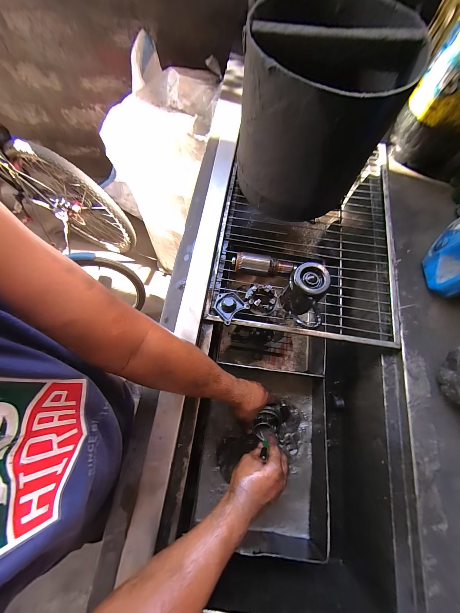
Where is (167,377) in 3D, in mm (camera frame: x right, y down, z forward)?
(-95, 109, 346)

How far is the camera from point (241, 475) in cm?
39.6

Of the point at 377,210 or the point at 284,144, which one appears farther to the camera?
the point at 377,210

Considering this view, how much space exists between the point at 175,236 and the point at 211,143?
0.537 meters

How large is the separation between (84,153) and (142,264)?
806mm

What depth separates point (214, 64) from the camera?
3.008 ft

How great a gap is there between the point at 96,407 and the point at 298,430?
48.0cm

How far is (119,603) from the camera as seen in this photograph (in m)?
0.266

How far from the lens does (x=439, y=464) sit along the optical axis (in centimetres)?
41.5

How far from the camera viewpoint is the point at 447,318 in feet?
1.618

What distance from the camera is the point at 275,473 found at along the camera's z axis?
0.399 metres

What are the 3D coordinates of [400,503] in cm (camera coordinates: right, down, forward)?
(31.2, 36.2, 41.6)

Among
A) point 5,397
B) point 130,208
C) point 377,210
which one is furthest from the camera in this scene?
point 130,208

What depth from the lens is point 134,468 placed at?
0.391 m

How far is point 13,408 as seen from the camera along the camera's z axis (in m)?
0.207

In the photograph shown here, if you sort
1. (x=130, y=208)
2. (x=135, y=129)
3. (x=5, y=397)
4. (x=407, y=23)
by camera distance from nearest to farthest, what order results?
(x=5, y=397), (x=407, y=23), (x=135, y=129), (x=130, y=208)

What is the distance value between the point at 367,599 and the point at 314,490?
17.0 centimetres

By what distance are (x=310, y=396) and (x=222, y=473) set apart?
0.284 m

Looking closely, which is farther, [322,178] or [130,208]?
[130,208]

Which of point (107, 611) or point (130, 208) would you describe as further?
point (130, 208)

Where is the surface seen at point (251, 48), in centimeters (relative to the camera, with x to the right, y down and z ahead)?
(3.2, -38.6, 34.0)

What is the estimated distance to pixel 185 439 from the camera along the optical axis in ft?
1.424

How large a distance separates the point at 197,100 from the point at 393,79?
779 mm
